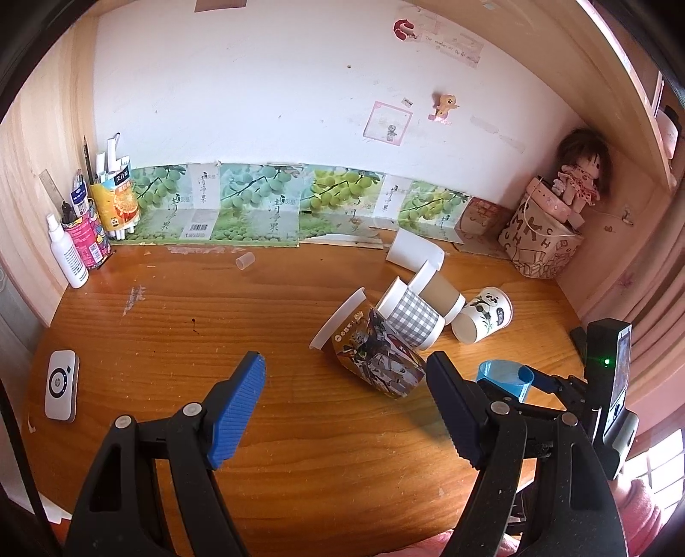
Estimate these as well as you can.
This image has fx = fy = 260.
depth from camera for point (259, 136)
(in millimetres) Number only.
367
depth from camera for point (212, 145)
(in millimetres) Number only.
357
depth from camera for point (242, 282)
(in millimetres) Number only.
352
depth from camera for point (566, 247)
(in millimetres) Number only.
471
depth from camera for point (171, 163)
(in millimetres) Number only.
358
